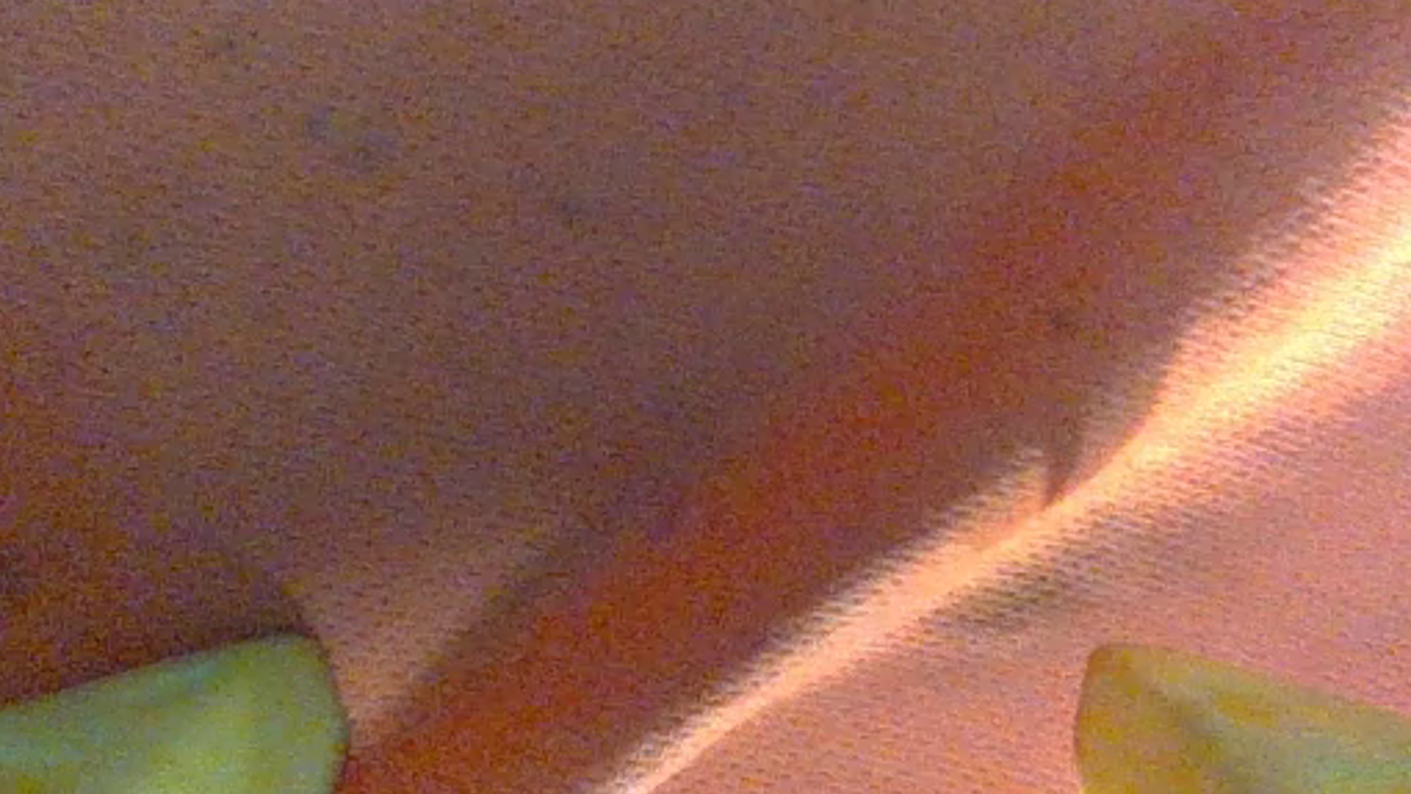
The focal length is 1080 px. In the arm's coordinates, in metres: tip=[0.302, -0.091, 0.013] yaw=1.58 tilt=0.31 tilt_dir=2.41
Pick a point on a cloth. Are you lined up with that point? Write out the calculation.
Cloth: at (720, 203)
Going straight down, the gripper lands at: (695, 701)
Offset right in the picture ≈ 0.003 m
Offset up in the picture ≈ 0.043 m
Picture right, in the arm's axes = (cos(yaw), sin(yaw)) = (cos(1.58), sin(1.58)) = (-0.009, 1.000)
Picture up, in the arm's axes = (-sin(yaw), cos(yaw)) = (-1.000, -0.009)
Move = offset right · picture right + offset up · picture up = 0.003 · (-0.009, 1.000) + 0.043 · (-1.000, -0.009) = (-0.043, 0.003) m
Target = tip + move = (0.302, -0.091) + (-0.043, 0.003) = (0.259, -0.088) m
Length of the move = √((-0.043)² + 0.003²) = 0.043 m
Lined up (within 0.02 m)? 0.043 ≥ 0.02, so no
